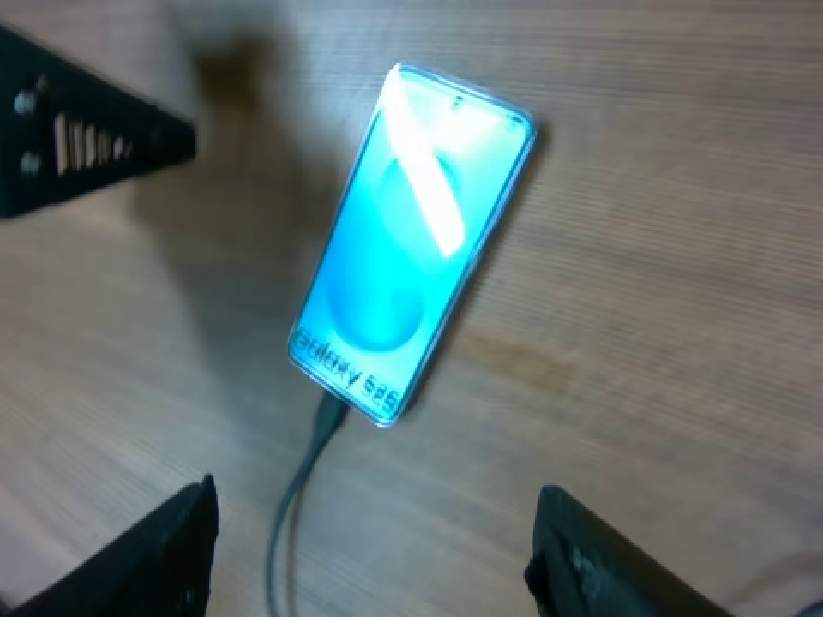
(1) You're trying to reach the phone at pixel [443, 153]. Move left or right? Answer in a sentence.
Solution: For alignment with the phone at pixel [443, 153], the direction of travel is right.
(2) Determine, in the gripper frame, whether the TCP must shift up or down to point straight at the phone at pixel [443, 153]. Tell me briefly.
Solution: The gripper should go up.
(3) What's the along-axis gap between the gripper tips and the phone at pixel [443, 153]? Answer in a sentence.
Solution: For the fingertips to be even with the phone at pixel [443, 153], the arm must advance 0.162 meters.
